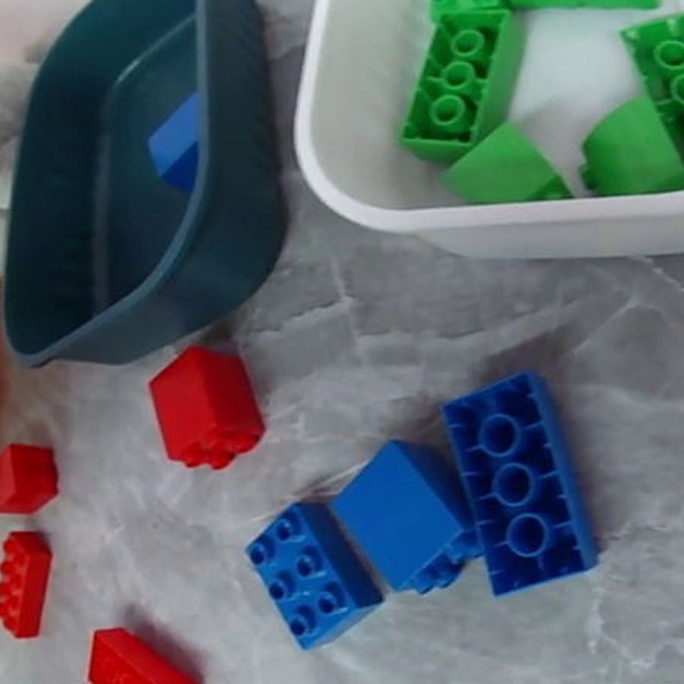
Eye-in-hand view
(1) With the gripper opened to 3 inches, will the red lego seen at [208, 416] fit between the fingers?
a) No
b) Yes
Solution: b)
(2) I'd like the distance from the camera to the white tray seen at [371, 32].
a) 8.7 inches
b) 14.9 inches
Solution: a)
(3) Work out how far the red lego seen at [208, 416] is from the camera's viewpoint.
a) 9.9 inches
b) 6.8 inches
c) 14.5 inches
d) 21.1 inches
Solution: a)
